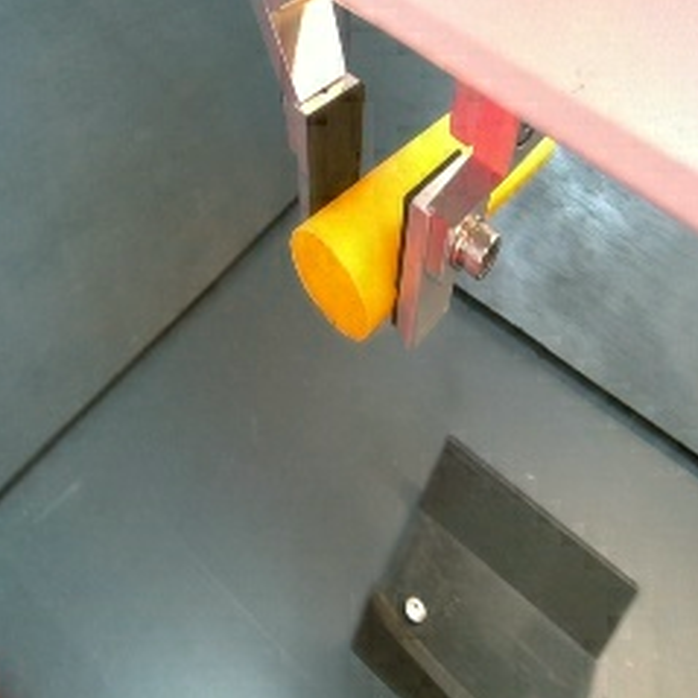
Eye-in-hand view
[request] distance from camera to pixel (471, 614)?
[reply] 26.3 centimeters
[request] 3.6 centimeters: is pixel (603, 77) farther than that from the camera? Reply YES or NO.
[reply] YES
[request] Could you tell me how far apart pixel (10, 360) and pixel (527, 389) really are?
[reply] 35.4 centimeters
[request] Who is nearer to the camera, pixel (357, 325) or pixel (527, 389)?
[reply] Pixel (357, 325)
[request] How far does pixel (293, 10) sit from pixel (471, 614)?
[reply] 24.6 centimeters
